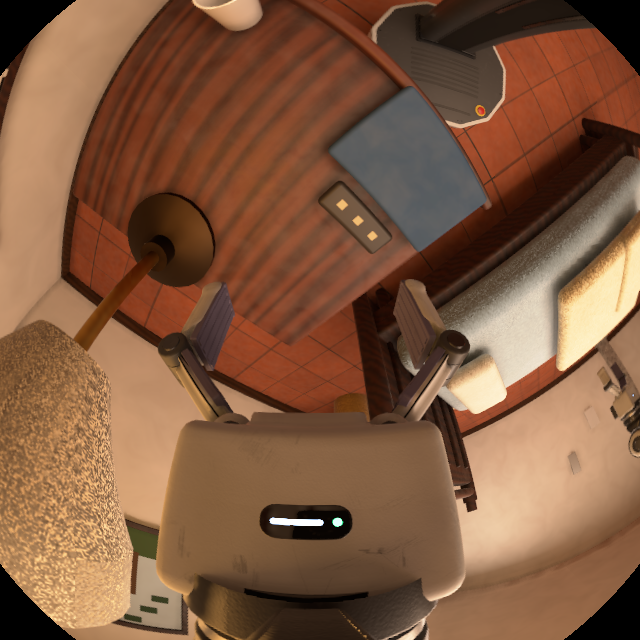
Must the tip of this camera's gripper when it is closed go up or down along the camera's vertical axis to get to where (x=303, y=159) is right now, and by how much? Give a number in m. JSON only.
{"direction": "up", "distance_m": 0.216}

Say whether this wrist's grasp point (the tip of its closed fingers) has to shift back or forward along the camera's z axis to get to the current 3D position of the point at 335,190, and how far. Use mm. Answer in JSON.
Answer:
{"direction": "forward", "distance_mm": 176}

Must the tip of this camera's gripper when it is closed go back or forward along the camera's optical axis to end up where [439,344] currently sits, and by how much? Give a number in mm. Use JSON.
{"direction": "back", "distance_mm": 43}

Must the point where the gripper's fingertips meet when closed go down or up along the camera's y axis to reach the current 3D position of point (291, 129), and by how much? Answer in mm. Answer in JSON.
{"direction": "up", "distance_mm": 251}

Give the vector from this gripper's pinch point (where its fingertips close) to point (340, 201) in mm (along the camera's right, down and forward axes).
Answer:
(34, -159, 187)

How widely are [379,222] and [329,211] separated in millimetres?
79

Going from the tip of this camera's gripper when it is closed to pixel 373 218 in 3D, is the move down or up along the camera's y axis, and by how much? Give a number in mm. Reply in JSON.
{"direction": "up", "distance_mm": 141}

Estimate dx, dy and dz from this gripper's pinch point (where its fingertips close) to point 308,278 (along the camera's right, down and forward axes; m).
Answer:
(-0.017, -0.062, 0.298)

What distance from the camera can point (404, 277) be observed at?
1.341 meters

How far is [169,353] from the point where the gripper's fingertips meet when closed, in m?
0.081

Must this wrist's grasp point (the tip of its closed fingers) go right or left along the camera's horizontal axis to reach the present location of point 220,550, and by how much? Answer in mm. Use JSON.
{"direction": "left", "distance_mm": 17}

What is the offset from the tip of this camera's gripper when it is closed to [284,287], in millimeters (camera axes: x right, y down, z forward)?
(-62, -47, 311)

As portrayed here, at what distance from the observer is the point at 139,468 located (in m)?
1.029

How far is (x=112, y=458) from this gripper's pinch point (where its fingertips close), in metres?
0.240

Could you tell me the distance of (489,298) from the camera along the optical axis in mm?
816

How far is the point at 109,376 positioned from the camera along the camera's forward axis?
47.06 inches

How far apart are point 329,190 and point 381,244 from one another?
0.394 ft

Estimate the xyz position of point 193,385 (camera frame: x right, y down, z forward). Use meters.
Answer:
(-0.049, 0.025, 0.083)

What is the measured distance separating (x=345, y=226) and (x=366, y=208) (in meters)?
0.043

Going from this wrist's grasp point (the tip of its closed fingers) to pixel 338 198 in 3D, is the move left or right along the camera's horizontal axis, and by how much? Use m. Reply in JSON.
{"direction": "right", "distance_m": 0.031}
